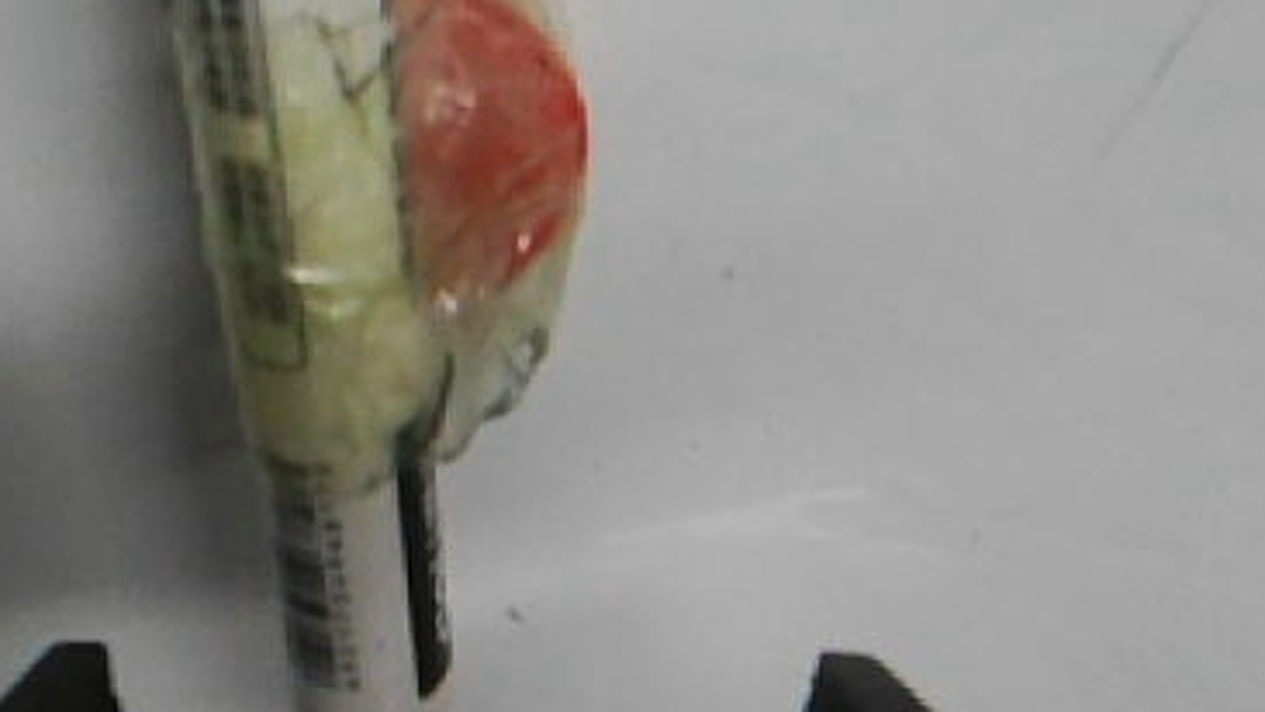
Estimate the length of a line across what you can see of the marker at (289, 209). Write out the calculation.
Physical span ≈ 1.5 cm
Endpoints: (206, 223), (404, 192)
Span in the image = √((404 - 206)² + (223 - 192)²) = 200 px
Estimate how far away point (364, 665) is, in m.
0.147
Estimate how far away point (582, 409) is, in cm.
16.1
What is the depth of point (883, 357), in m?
0.163
